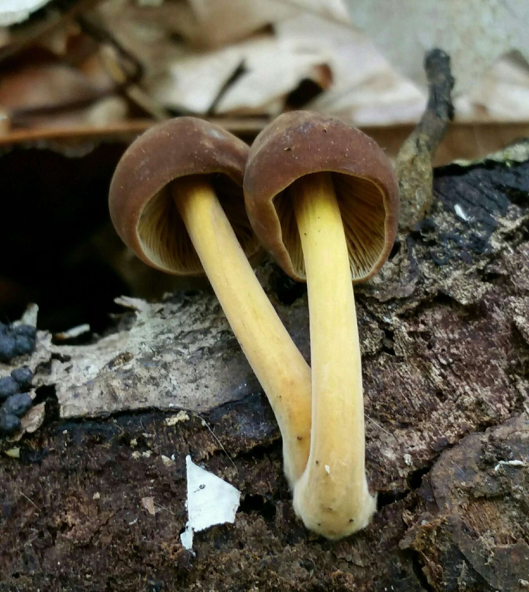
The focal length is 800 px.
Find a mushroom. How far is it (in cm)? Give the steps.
Position in the image: (326, 250)
Endpoints: (317, 114), (344, 534)
Apparent size = sqrt((344 - 317)^2 + (534 - 114)^2) = 421 px
True size ≈ 5.4 cm
Depth = focal length * true size / apparent size = 800 * 5.4 / 421 = 10.3 cm
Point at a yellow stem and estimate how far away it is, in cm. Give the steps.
Position in the image: (331, 371)
Endpoints: (319, 173), (340, 537)
Apparent size = sqrt((340 - 319)^2 + (537 - 173)^2) = 365 px
True size ≈ 4.6 cm
Depth = focal length * true size / apparent size = 800 * 4.6 / 365 = 10.1 cm
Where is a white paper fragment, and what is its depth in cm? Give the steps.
Position in the image: (207, 501)
Endpoints: (190, 548), (210, 472)
Apparent size = sqrt((210 - 190)^2 + (548 - 472)^2) = 79 px
True size ≈ 1.0 cm
Depth = focal length * true size / apparent size = 800 * 1.0 / 79 = 10.1 cm
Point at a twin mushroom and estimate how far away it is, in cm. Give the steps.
Position in the image: (308, 238)
Endpoints: (210, 123), (367, 523)
Apparent size = sqrt((367 - 210)^2 + (523 - 123)^2) = 430 px
True size ≈ 5.8 cm
Depth = focal length * true size / apparent size = 800 * 5.8 / 430 = 10.8 cm
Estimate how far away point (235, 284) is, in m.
0.110
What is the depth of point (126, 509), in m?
0.102
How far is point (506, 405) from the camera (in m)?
0.105
